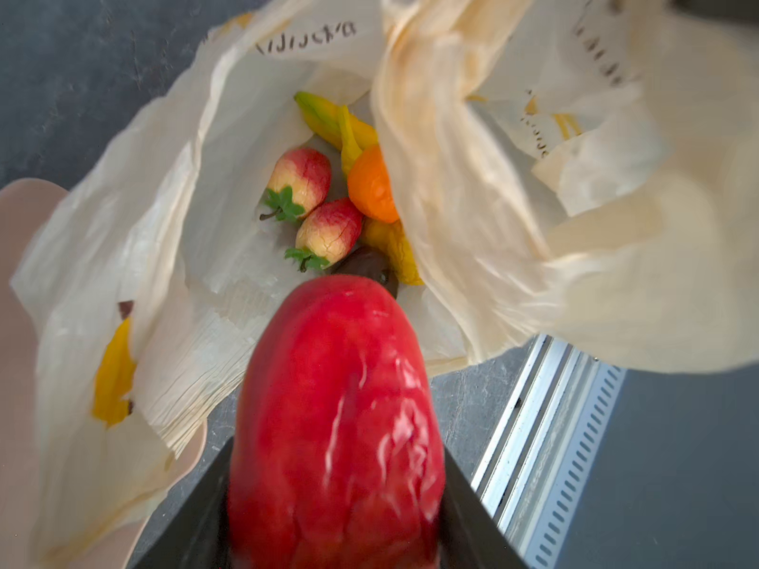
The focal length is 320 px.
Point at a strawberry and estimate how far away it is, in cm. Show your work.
Pixel: (300, 178)
Opposite edges: (290, 220), (306, 148)
Size in pixels = √((306 - 290)² + (220 - 148)²) = 74 px
Actual size ≈ 6.1 cm
Depth = focal length × actual size / size in pixels = 320 × 6.1 / 74 = 26.4 cm
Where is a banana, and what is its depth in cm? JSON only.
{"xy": [319, 111], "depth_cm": 29.5}
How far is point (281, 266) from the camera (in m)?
0.293
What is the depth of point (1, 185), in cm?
24.7
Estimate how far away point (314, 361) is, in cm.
6.7
